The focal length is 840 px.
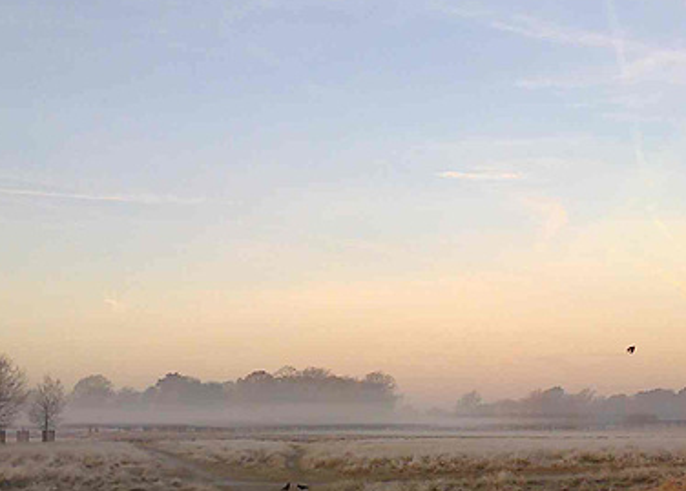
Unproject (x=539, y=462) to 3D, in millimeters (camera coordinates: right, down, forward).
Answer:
(10204, 11274, 42809)

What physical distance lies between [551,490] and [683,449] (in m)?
25.9

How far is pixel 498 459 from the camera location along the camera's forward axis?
45.1 m

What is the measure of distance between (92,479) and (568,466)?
22.2 meters

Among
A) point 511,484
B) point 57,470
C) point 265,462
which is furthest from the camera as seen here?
point 265,462

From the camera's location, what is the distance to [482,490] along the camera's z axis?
28.3 m

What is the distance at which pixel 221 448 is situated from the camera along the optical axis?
6577cm

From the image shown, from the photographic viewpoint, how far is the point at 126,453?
56631mm

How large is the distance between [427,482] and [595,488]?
6198 mm

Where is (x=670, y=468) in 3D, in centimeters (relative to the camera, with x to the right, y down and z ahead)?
(1452, 988, 3601)

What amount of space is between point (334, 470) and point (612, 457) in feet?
49.5

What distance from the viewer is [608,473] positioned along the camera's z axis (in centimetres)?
3372

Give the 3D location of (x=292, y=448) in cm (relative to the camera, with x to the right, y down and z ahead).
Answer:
(-369, 1538, 6453)

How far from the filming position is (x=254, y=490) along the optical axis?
33.0m

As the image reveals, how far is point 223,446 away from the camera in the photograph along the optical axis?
68.9 m

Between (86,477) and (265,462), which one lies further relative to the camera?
(265,462)

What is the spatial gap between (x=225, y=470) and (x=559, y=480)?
2011 centimetres

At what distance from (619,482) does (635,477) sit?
1.94m

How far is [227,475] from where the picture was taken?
41.1m

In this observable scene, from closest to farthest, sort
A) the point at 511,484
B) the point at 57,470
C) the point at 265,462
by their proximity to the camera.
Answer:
the point at 511,484 → the point at 57,470 → the point at 265,462

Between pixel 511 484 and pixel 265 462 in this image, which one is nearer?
pixel 511 484

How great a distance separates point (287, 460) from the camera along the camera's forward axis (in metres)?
51.3
